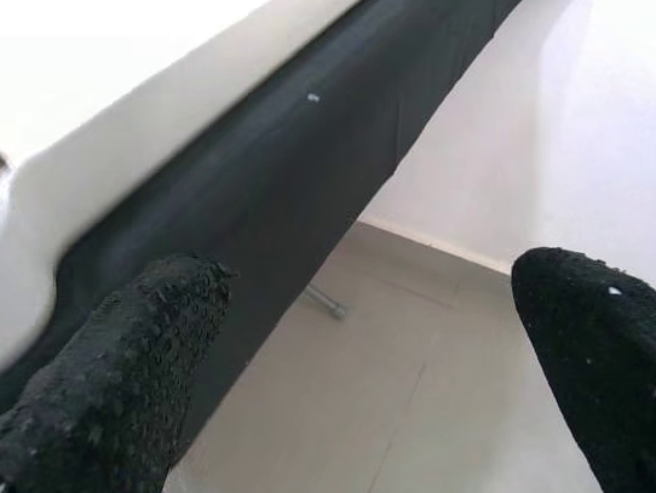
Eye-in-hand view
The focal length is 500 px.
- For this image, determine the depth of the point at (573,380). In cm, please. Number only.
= 8.1
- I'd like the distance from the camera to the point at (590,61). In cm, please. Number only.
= 67.2
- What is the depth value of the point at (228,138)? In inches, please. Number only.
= 7.8
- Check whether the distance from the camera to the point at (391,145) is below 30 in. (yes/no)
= yes
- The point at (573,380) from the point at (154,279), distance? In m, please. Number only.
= 0.071
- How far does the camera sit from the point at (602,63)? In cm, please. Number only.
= 66.6
